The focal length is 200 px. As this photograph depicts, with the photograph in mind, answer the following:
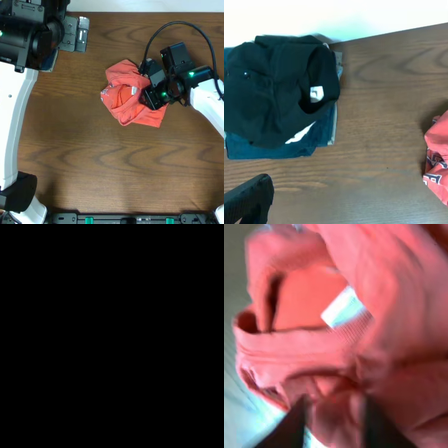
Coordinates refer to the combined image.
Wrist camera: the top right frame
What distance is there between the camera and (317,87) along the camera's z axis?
0.407 metres

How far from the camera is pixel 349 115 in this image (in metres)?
0.485

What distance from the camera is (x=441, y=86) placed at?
0.446m

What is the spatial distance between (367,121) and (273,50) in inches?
9.72

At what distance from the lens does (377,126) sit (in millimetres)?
460

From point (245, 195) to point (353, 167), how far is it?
38.6 centimetres

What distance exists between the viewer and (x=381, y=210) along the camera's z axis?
410 mm

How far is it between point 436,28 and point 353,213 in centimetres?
49.1

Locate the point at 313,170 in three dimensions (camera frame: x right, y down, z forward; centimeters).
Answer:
(-4.9, 13.2, 47.1)

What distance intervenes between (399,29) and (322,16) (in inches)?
7.98

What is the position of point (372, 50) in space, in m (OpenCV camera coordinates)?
(0.095, -0.159, 0.517)

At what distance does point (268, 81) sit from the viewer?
0.417 metres

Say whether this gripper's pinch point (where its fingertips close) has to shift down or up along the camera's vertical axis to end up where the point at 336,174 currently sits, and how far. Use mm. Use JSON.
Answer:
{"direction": "down", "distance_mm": 104}

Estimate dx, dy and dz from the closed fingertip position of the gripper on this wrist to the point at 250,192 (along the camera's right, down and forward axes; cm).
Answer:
(-4.7, -0.3, -1.1)

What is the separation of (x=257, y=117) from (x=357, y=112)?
0.699 ft

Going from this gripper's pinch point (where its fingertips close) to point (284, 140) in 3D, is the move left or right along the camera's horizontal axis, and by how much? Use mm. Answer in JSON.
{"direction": "left", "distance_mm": 111}

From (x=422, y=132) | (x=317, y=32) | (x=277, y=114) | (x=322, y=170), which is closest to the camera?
(x=277, y=114)

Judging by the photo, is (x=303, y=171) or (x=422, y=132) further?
(x=303, y=171)

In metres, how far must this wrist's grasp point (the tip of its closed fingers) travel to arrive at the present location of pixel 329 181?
0.380

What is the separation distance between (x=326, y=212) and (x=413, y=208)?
184 mm

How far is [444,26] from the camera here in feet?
1.592

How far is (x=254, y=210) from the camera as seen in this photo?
88 millimetres

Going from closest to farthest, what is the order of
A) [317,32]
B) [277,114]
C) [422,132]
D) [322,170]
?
[277,114] → [422,132] → [322,170] → [317,32]

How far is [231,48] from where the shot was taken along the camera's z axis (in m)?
0.514

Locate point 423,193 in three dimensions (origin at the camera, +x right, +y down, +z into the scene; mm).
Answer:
(182, 170, 397)

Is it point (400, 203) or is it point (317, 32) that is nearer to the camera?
point (400, 203)

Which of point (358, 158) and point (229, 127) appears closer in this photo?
point (229, 127)
